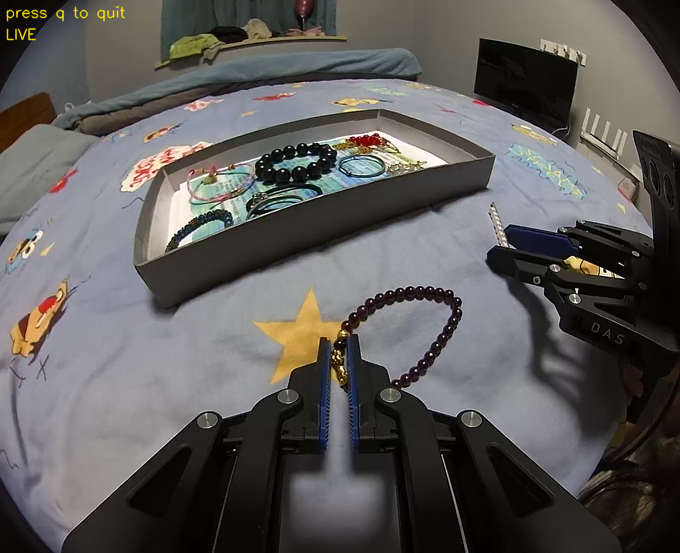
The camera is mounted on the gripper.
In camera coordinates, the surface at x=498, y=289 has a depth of 13.9 cm.
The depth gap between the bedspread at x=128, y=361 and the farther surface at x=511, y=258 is 3.2 cm.
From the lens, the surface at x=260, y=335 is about 12.3 cm away.
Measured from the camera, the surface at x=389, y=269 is 14.9 cm away.
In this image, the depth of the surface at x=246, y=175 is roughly 24.5 cm.
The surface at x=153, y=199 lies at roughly 18.5 cm from the camera.
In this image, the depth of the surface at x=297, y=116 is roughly 41.0 cm.
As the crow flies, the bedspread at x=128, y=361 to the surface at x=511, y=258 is 23.1 cm.
